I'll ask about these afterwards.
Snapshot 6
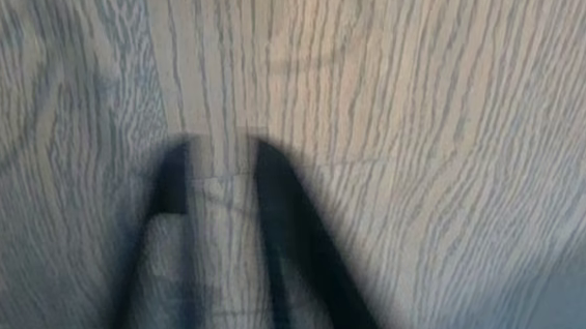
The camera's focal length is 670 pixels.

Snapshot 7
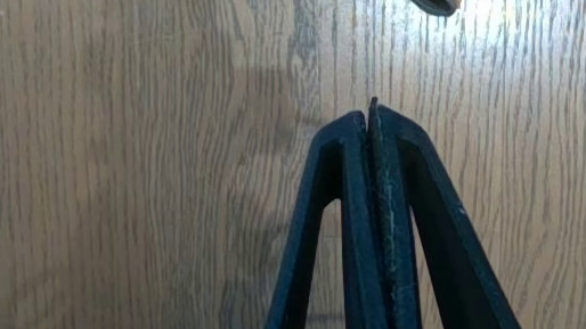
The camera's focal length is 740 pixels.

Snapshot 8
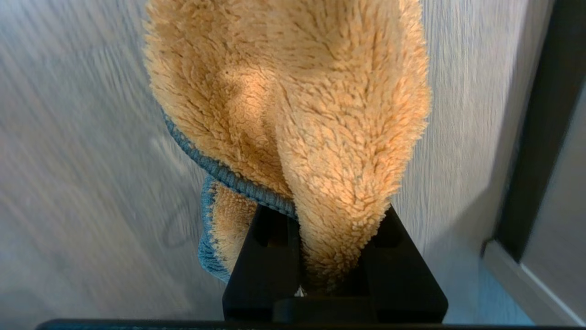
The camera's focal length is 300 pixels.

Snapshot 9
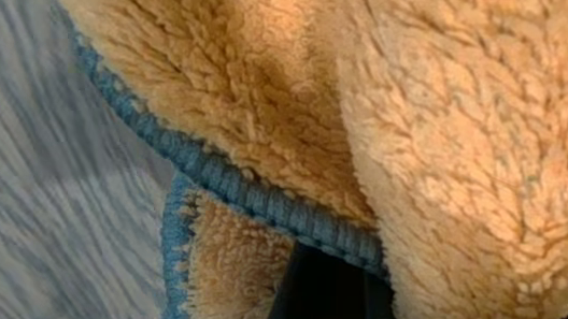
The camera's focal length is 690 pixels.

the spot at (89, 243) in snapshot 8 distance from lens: 36.0 cm
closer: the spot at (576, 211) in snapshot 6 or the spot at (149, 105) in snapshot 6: the spot at (149, 105) in snapshot 6
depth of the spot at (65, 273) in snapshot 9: 25.9 cm
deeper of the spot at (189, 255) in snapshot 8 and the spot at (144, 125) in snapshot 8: the spot at (189, 255) in snapshot 8
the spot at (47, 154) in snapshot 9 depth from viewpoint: 23.3 cm
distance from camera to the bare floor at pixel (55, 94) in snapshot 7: 51.7 cm
